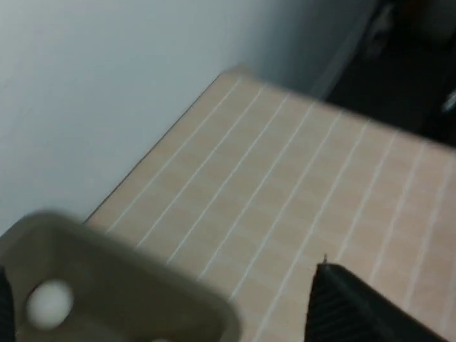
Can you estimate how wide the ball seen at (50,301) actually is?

Roughly 4.0 centimeters.

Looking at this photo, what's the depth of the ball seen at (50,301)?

Roughly 54.2 centimeters.

